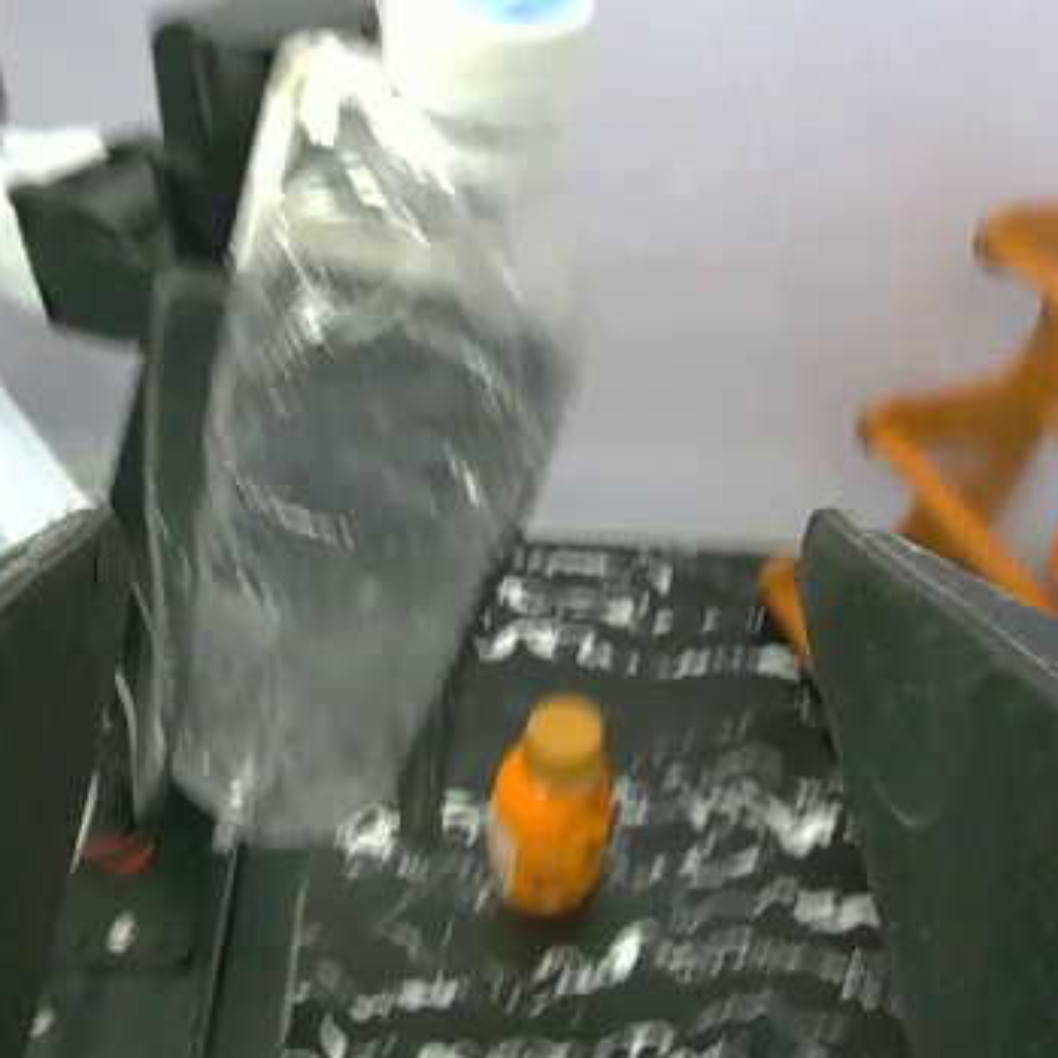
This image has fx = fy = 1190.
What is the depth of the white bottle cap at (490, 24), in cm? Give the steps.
Real size ≈ 3.0 cm
Edge pixels: (383, 24), (586, 24)
Apparent size = 586 − 383 = 203 px
Depth = focal length × real size / apparent size = 1190 × 3.0 / 203 = 17.6 cm
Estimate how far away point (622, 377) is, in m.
0.88
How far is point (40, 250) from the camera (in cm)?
42.2
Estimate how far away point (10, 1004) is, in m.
0.11
